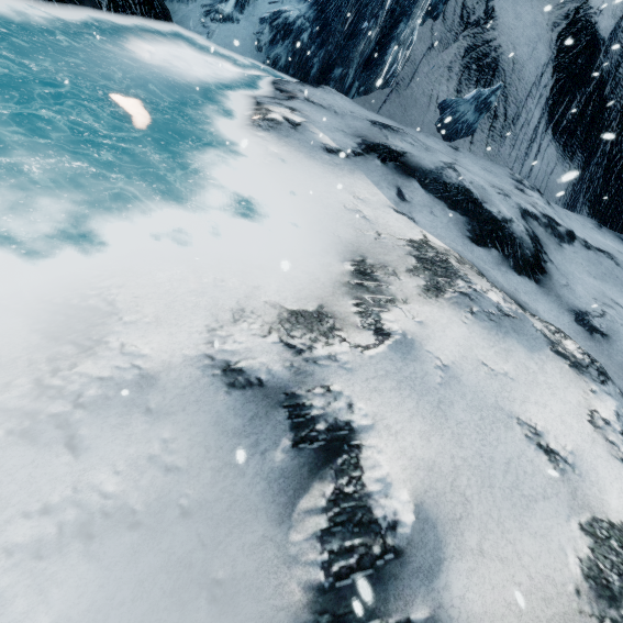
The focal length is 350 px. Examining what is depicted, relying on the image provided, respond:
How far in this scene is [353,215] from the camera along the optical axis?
5.49m

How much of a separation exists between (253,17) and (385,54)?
4270mm

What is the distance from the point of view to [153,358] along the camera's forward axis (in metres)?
2.47

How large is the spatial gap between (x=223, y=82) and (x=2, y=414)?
8.58 meters

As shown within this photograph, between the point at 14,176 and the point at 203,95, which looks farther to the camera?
the point at 203,95

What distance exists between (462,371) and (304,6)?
12353 millimetres

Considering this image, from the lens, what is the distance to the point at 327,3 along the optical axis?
35.0 ft

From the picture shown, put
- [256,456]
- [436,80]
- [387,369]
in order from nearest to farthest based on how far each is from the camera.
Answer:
[256,456] → [387,369] → [436,80]

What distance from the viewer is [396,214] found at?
6.09 metres

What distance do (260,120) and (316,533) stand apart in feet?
22.3

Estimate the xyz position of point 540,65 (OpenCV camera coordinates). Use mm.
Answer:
(8650, -9271, 13148)

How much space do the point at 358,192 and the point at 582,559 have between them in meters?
5.56

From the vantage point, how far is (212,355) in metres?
2.65

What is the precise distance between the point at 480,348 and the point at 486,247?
367cm

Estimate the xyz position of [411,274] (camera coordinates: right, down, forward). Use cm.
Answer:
(130, -48, 450)

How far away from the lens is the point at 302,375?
272 cm

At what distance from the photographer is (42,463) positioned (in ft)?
6.16

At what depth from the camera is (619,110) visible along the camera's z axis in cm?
1333

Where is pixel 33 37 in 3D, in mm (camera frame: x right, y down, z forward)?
(-4414, -4352, 5873)

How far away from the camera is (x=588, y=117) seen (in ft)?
43.6

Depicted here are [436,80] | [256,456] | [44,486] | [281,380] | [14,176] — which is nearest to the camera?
[44,486]

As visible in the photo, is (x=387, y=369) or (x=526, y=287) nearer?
(x=387, y=369)

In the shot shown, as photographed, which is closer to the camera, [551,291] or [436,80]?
[551,291]
